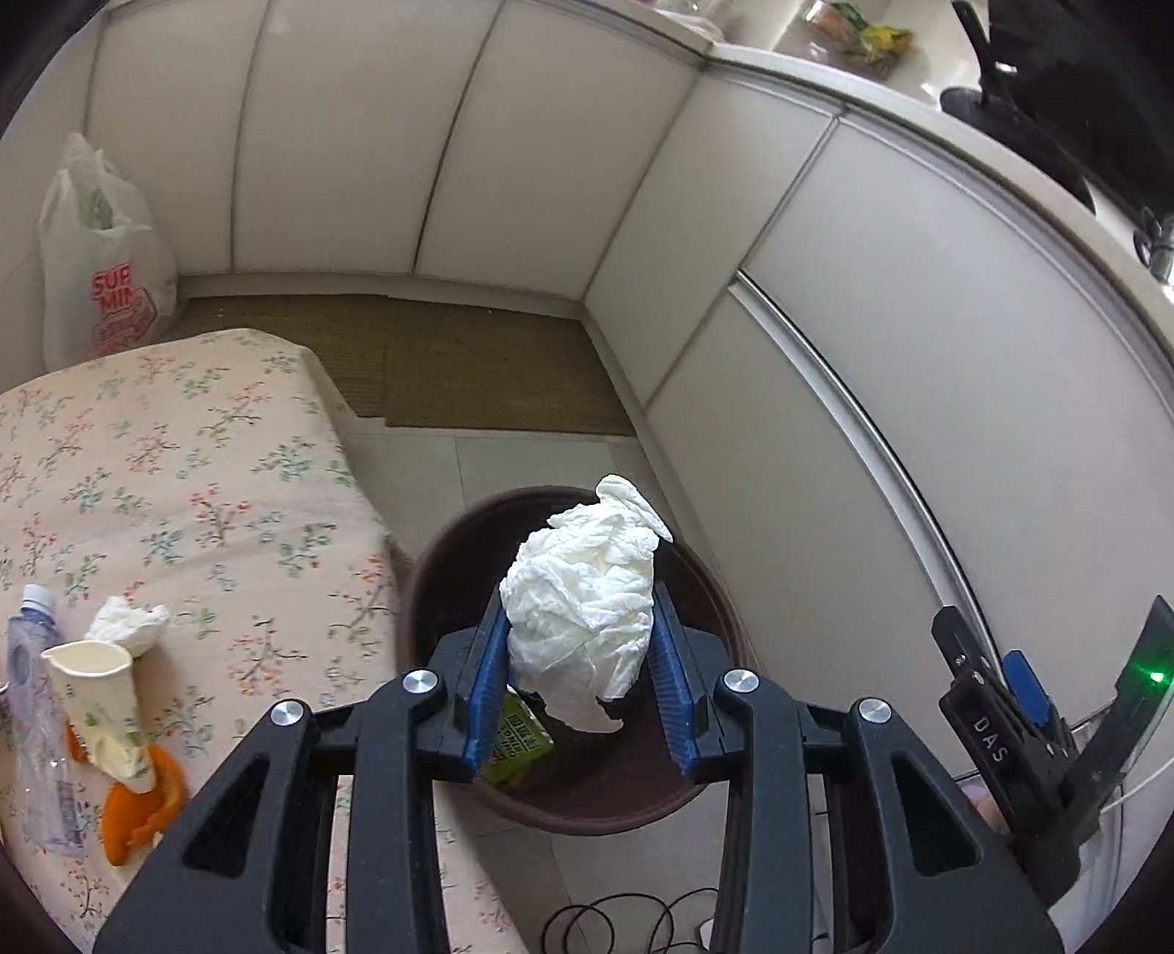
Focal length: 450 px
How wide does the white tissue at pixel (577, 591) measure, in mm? around 35 mm
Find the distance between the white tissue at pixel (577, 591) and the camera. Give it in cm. around 9.8 cm
